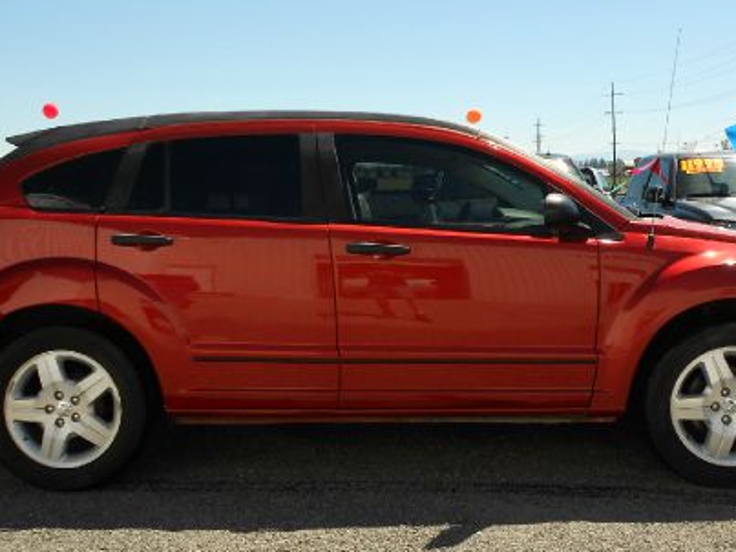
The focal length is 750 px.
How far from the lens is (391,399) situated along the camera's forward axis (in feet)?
11.3

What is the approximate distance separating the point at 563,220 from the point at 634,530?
132 centimetres

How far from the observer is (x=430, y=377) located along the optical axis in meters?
3.39

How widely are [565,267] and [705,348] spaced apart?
74 centimetres

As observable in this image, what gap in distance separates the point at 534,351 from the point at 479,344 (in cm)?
26

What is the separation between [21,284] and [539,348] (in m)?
2.35

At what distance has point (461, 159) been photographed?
3511 mm

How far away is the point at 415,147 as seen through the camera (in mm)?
3517

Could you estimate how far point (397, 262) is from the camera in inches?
131

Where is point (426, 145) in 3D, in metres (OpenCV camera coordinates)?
(0.28, -0.62, 3.52)

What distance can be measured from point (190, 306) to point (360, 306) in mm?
764

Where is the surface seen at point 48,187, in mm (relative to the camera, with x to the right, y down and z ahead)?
(-1485, -412, 3457)

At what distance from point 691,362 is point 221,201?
2266mm

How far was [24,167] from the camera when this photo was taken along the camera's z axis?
11.5ft

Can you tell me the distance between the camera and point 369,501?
3327 millimetres

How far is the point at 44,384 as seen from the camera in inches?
133

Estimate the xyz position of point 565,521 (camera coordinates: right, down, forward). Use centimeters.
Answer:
(82, 102, 312)

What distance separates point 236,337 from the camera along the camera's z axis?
11.1 ft
